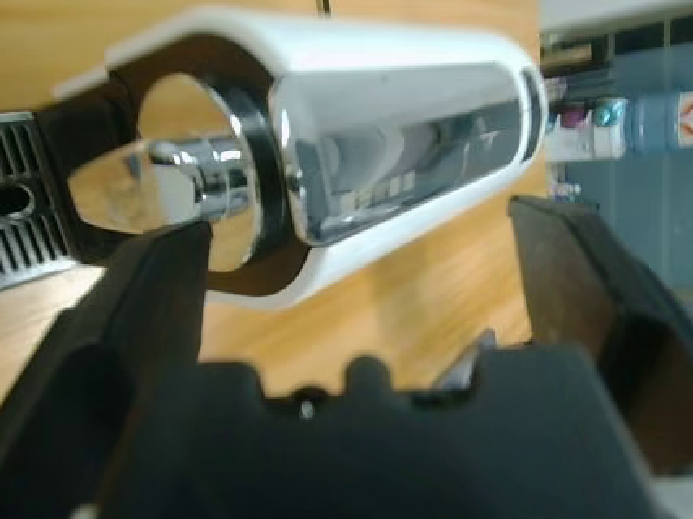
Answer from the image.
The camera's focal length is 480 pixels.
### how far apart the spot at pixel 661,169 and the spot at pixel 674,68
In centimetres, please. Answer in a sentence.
The 3D distance between the spot at pixel 661,169 and the spot at pixel 674,68 comes to 42.8 cm.

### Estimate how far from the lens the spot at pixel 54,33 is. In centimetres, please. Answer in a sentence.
Seen from the camera, the spot at pixel 54,33 lies at a depth of 27.2 cm.

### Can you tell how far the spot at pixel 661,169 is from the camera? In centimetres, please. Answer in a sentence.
From the viewpoint of this photo, the spot at pixel 661,169 is 214.6 cm away.

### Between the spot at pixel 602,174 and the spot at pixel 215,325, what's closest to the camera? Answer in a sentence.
Looking at the spot at pixel 602,174 and the spot at pixel 215,325, what sits nearer the lens is the spot at pixel 215,325.

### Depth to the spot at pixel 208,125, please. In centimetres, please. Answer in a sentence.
From the viewpoint of this photo, the spot at pixel 208,125 is 14.5 cm away.

